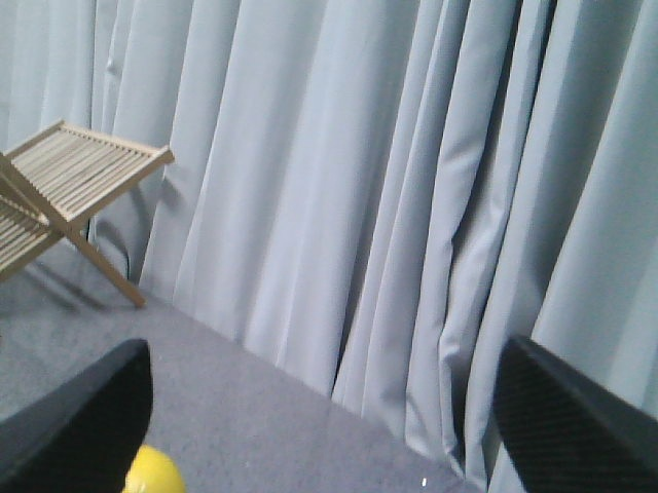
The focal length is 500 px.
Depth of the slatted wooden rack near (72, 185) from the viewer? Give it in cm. It's about 87.5 centimeters away.
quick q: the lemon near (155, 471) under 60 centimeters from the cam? yes
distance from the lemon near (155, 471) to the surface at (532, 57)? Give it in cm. They're about 51.6 centimeters apart.
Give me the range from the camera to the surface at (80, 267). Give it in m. Maybe 1.034 meters.
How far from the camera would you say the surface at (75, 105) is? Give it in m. Maybe 1.167 meters.
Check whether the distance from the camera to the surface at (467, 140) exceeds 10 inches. yes
